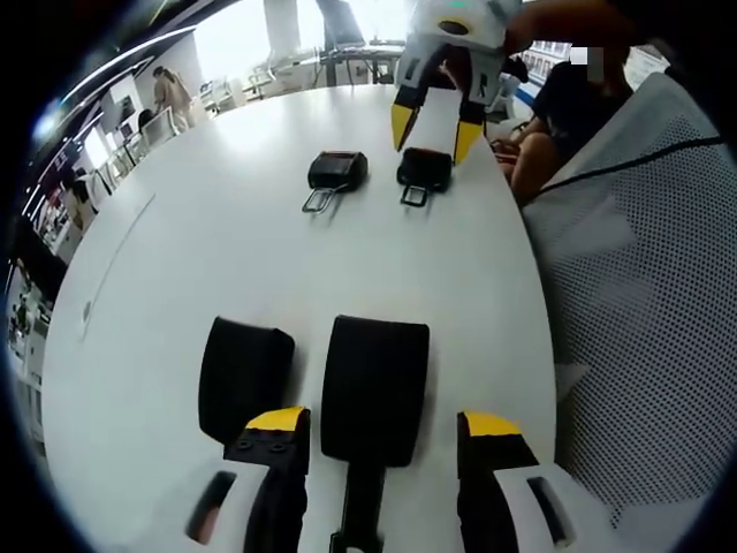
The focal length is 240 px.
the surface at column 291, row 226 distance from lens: 199 millimeters
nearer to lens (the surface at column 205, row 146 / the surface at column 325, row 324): the surface at column 325, row 324
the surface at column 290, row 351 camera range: 134 millimeters
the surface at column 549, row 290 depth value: 169 millimeters
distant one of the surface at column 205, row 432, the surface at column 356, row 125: the surface at column 356, row 125
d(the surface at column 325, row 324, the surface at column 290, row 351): 31 millimeters
